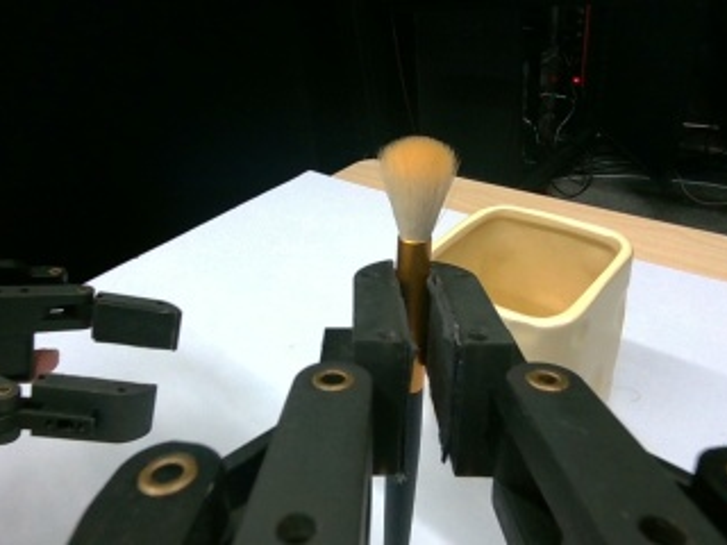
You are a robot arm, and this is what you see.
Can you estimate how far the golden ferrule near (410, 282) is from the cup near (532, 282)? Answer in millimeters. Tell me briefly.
My estimate is 198 millimeters.
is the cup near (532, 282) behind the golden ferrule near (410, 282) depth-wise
yes
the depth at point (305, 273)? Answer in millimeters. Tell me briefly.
447 millimeters, roughly.
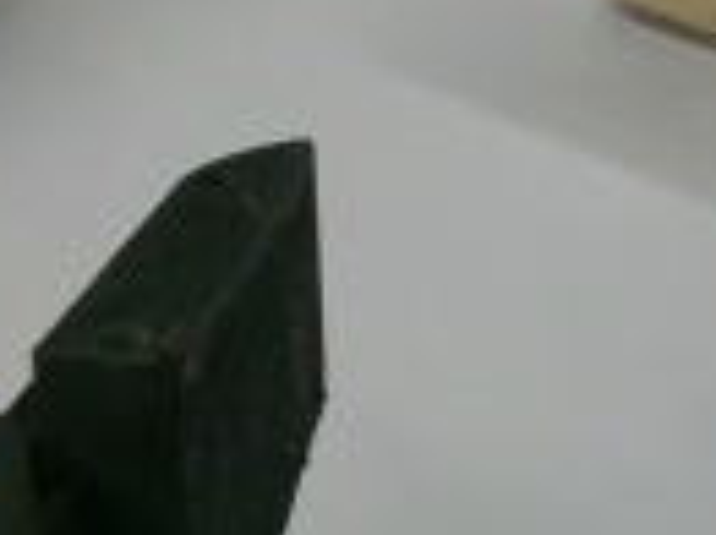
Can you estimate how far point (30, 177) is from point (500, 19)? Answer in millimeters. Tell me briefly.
My estimate is 127 millimeters.
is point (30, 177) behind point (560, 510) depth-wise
yes
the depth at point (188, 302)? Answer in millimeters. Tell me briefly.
77 millimeters, roughly.
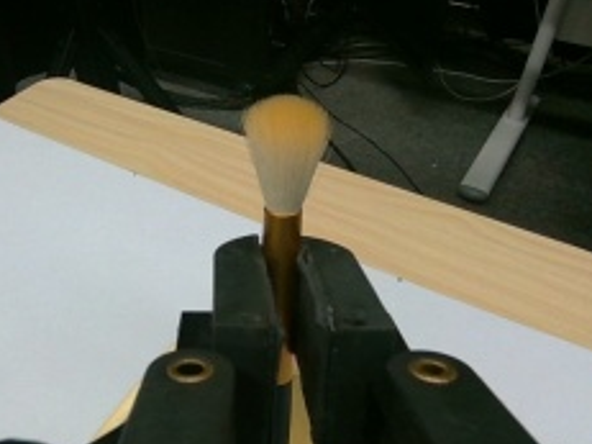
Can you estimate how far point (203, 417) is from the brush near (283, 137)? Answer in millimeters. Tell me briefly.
My estimate is 48 millimeters.
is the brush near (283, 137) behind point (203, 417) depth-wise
yes
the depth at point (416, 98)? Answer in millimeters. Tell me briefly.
1740 millimeters, roughly.
